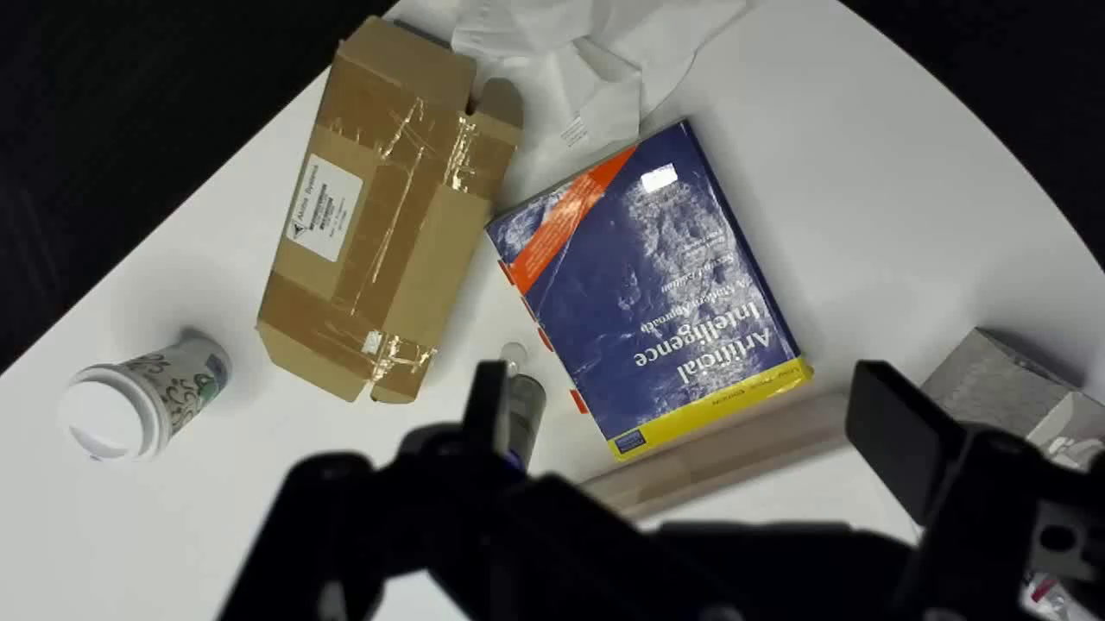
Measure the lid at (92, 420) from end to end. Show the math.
Real size: about 8.1 cm
Edge pixels: (59, 420), (155, 420)
Size in pixels = 155 - 59 = 96 px
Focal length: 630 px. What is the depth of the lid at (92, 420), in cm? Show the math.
Distance from the camera = focal length * real size / size in pixels = 630 * 8.1 / 96 = 53.2 cm
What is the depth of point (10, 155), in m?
1.41
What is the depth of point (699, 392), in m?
0.54
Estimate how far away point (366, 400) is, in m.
0.62
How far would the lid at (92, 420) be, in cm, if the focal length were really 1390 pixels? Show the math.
Distance from the camera = focal length * real size / size in pixels = 1390 * 8.1 / 96 = 117.3 cm
